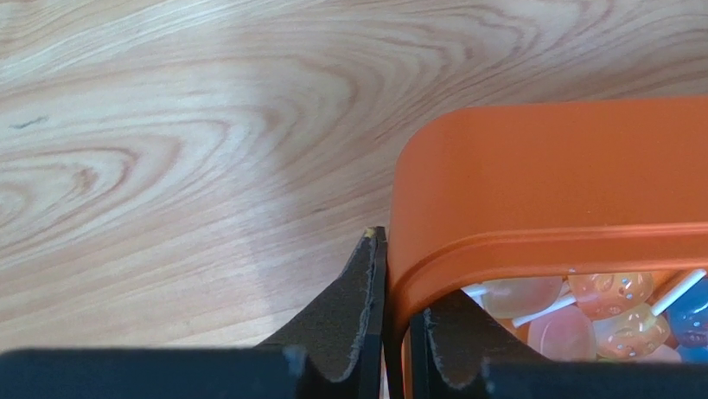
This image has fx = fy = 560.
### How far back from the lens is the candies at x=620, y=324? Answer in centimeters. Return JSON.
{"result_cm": 17.9}

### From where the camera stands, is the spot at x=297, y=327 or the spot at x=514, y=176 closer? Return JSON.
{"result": "spot at x=297, y=327"}

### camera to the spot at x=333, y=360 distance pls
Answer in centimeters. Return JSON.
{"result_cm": 6.9}

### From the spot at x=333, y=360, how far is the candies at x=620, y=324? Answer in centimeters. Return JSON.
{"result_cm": 14.3}

